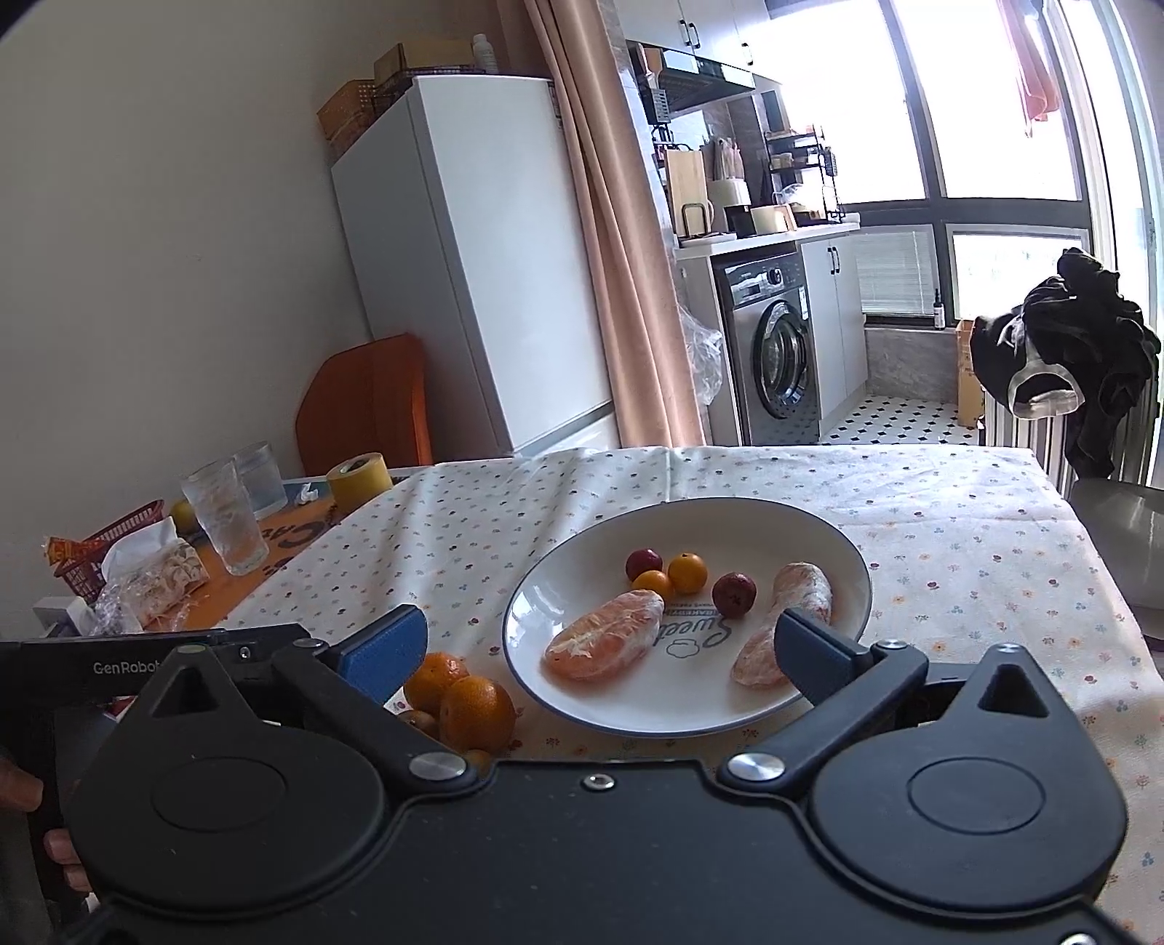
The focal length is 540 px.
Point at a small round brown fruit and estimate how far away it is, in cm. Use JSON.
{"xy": [733, 595], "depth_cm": 30.4}
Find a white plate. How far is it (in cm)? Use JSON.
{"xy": [681, 690], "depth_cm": 27.0}
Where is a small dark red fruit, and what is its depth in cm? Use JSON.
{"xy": [644, 559], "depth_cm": 35.5}
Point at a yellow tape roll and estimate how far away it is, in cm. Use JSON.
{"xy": [357, 480], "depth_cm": 62.4}
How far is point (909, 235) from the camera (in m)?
2.20
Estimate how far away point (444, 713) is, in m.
0.26
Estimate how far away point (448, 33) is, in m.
1.33
